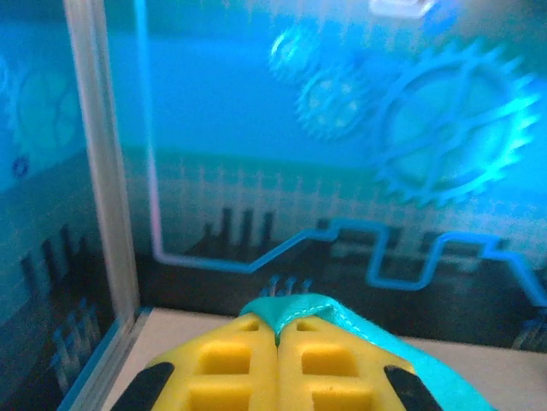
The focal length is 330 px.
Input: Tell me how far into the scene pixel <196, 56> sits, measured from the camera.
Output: Around 54.5 centimeters.
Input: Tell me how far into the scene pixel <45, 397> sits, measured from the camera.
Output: Around 54.6 centimeters.
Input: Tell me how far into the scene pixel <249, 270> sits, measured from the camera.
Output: Around 73.3 centimeters.
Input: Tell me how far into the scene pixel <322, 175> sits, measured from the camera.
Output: Around 62.7 centimeters.
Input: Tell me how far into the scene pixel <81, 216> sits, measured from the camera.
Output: Around 59.2 centimeters.
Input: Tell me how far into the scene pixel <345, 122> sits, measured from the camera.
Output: Around 58.0 centimeters.
